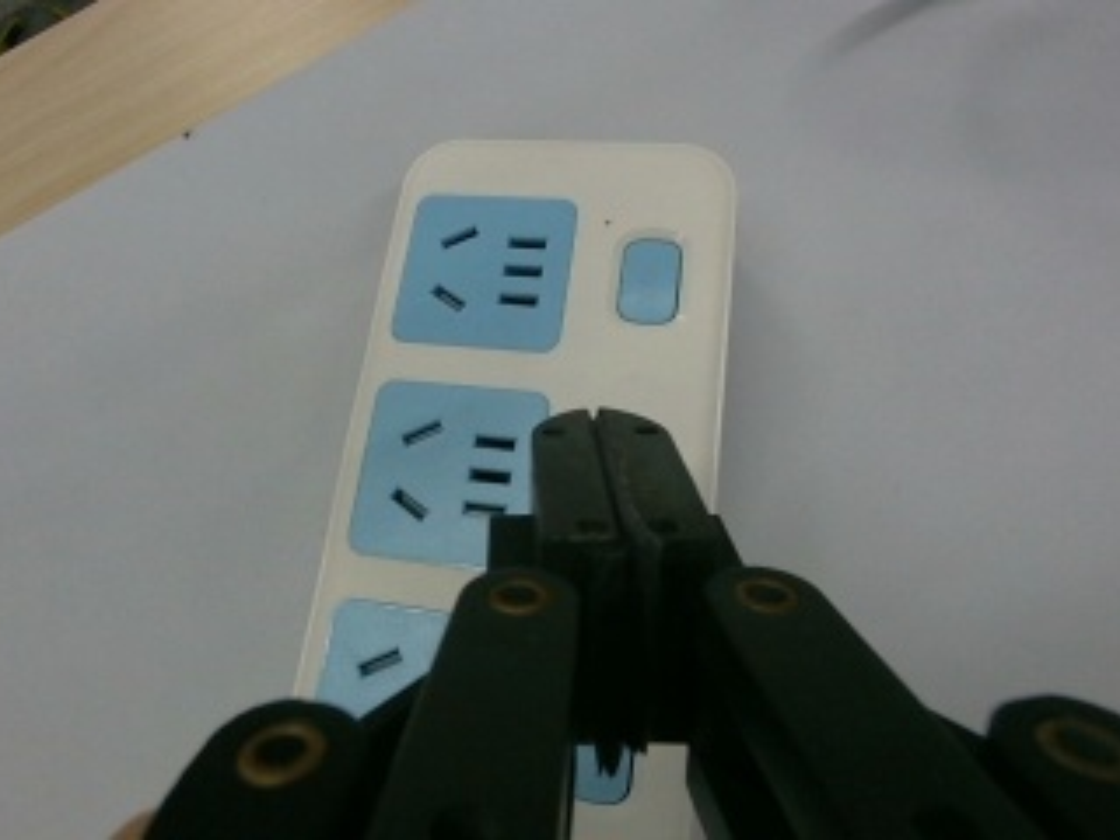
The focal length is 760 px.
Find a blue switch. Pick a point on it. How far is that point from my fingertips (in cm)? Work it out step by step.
Where the fingertips would meet: at (596, 471), depth ≈ 11.4 cm
Blue switch: at (649, 278), depth ≈ 14.9 cm
Forward = object depth − fingertip depth = 14.9 − 11.4 = 3.5 cm
Right of the fingertips ≈ 1.3 cm
Down from the fingertips ≈ -3.5 cm
Straight-line distance = √(forward² + right² + down²) = √(3.5² + 1.3² + (-3.5)²) = 5.1 cm
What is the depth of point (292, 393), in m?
0.187
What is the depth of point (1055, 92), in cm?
18.1
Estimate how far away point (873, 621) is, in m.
0.151
